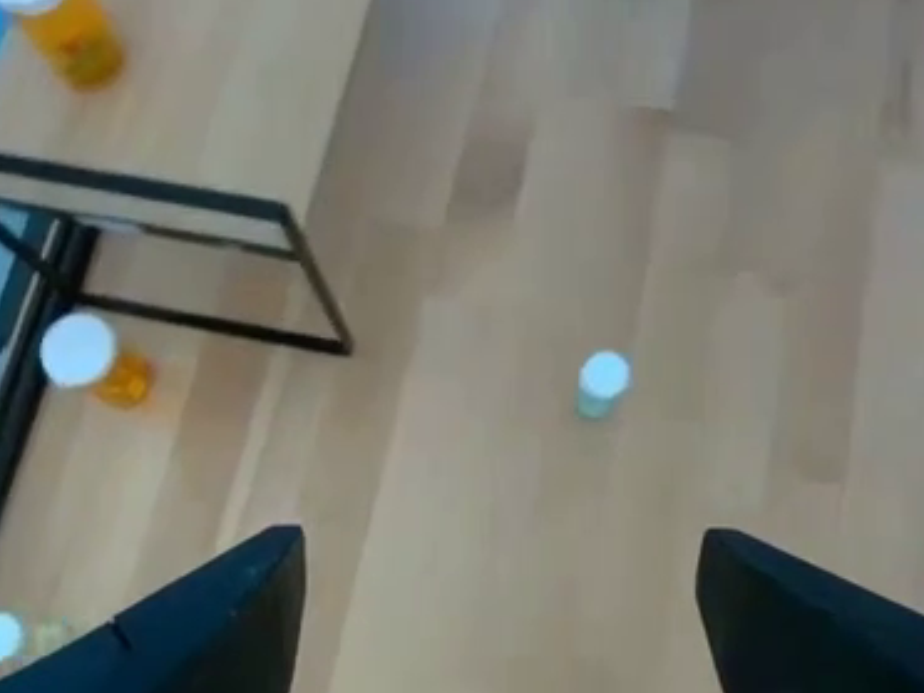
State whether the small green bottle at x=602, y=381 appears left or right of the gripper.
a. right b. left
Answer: a
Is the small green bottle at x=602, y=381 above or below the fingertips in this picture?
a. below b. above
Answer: b
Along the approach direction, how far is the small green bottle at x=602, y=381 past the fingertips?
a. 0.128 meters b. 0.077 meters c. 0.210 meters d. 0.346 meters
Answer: d
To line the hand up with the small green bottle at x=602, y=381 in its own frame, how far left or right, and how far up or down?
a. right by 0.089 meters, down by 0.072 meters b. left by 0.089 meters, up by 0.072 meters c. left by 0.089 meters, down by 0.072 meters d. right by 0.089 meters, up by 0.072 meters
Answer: a
